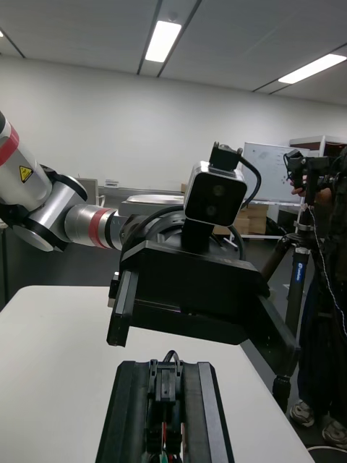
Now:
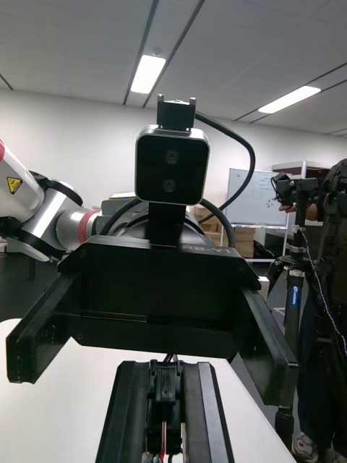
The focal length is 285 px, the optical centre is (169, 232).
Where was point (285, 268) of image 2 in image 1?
[292, 245]
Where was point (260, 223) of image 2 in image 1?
[274, 199]
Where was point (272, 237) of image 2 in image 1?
[285, 214]
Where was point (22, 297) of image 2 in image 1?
[39, 267]
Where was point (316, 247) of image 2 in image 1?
[324, 225]
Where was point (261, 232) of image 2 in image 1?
[274, 209]
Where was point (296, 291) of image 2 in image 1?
[301, 268]
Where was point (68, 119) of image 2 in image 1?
[81, 90]
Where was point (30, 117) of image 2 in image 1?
[43, 87]
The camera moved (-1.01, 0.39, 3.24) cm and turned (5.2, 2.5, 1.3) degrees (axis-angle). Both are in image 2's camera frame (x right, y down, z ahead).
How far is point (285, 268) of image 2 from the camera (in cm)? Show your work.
Match in image 1: (292, 245)
Lens distortion: small
Without the rotation = (292, 245) rotated by (-5.2, -2.5, -1.3) degrees = (279, 268)
Disparity in x = 279 - 285 = -6 px, too small to triangulate
Estimated depth: about 96.1 cm
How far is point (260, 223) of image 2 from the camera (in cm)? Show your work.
Match in image 1: (274, 199)
Lens distortion: small
Without the rotation = (274, 199) rotated by (-5.2, -2.5, -1.3) degrees = (259, 223)
Disparity in x = 259 - 260 = -1 px, too small to triangulate
Estimated depth: about 468.5 cm
